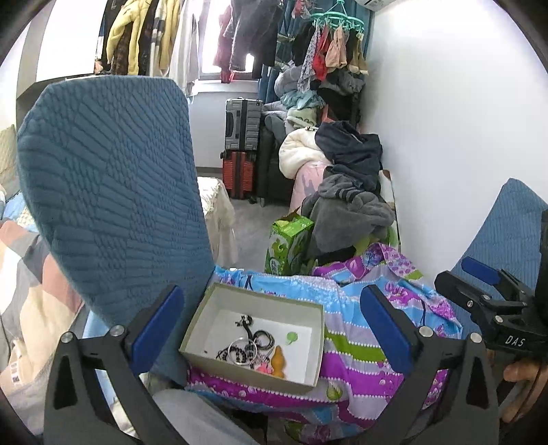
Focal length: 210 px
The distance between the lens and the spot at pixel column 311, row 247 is 98cm.
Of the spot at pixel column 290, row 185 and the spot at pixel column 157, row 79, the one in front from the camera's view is the spot at pixel column 157, row 79.
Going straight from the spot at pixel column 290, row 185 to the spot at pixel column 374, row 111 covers 82cm.
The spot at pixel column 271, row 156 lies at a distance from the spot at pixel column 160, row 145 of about 126cm.
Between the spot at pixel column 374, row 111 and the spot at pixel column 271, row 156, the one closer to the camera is the spot at pixel column 374, row 111.
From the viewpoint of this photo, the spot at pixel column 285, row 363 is 38cm away.
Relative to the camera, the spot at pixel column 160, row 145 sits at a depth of 28cm.
